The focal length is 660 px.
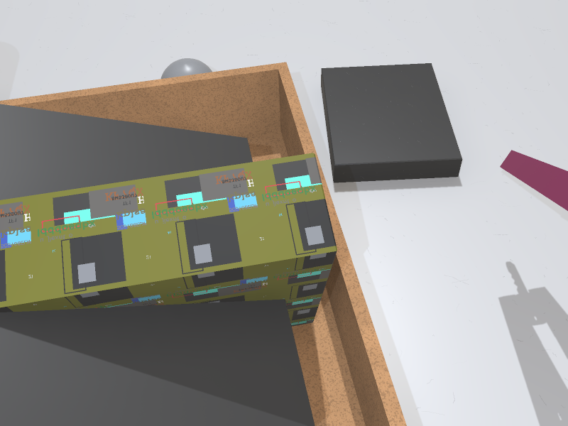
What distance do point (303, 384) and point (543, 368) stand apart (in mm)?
193

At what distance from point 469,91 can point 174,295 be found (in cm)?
44.2

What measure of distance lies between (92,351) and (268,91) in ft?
1.093

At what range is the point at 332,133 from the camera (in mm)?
613

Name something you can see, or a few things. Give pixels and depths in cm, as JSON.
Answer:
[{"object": "box", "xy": [172, 241], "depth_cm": 35.1}]

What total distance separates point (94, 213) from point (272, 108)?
30.3 cm

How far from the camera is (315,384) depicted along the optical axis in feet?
1.531

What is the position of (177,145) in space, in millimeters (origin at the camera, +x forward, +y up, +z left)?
(461, 47, 74)

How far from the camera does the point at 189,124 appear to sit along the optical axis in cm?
62.2

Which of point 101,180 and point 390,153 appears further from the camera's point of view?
point 390,153

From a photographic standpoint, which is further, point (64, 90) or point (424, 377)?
point (64, 90)

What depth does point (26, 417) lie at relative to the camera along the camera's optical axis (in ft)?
1.037

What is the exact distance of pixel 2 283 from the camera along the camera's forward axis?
1.109 feet

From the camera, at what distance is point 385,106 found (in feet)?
2.091

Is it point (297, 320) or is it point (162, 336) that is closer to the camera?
point (162, 336)

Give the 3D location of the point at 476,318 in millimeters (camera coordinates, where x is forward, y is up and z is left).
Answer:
(503, -80, -146)

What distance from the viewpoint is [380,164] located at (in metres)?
0.587

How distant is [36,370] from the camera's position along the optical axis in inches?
13.03
